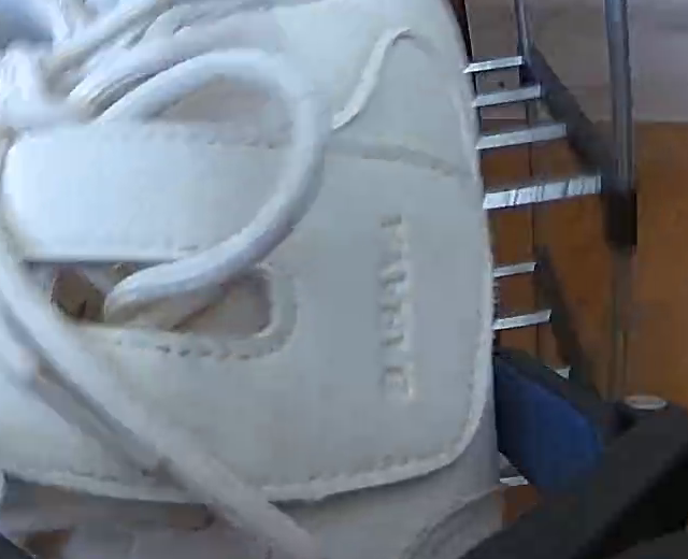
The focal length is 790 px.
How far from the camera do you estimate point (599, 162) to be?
14.81 inches

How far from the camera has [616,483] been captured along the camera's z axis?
0.247ft

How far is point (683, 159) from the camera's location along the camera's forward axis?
1.16m

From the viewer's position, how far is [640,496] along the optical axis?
0.239ft

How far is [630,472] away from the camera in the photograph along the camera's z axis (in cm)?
7.7

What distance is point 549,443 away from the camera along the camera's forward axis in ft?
0.34
